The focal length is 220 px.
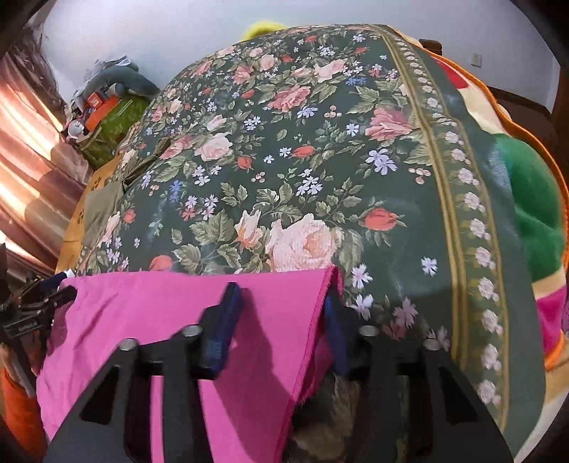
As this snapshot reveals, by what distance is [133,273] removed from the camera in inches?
7.02

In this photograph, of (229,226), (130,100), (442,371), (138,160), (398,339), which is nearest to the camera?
(442,371)

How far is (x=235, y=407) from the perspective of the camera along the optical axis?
0.09 metres

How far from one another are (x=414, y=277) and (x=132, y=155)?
61.0 cm

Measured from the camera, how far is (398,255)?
0.11m

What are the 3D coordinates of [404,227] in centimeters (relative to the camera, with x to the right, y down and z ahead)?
(7.2, -0.5, 11.2)

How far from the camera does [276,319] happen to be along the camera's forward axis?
10.6 centimetres

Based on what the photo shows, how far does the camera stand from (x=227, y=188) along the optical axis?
206mm

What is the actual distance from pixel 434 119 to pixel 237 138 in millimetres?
214

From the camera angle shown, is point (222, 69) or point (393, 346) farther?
point (222, 69)

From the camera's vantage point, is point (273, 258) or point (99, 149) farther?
point (99, 149)

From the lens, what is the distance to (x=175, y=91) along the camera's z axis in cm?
45.3

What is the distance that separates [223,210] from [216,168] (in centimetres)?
5.6

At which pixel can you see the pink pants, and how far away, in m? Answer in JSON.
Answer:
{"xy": [160, 321], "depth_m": 0.130}

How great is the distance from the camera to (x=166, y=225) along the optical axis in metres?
0.20

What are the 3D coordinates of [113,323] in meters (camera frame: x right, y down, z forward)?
(-0.147, 0.078, 0.144)

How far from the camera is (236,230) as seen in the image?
0.618 ft

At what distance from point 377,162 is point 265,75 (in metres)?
0.33
